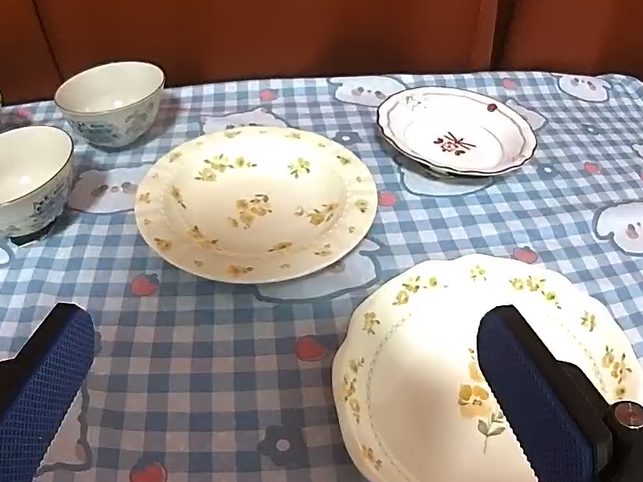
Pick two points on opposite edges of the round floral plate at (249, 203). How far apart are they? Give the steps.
Real size ≈ 20.2 cm
Opposite edges: (135, 204), (376, 204)
Size in pixels = 376 - 135 = 241 px
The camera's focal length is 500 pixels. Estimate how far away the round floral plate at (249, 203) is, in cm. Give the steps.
Depth = focal length · real size / size in pixels = 500 · 20.2 / 241 = 41.9 cm
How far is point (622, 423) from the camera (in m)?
0.062
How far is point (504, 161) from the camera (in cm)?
48.5
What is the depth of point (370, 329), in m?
0.311
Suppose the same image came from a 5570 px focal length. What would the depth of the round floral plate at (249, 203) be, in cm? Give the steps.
Depth = focal length · real size / size in pixels = 5570 · 20.2 / 241 = 466.9 cm
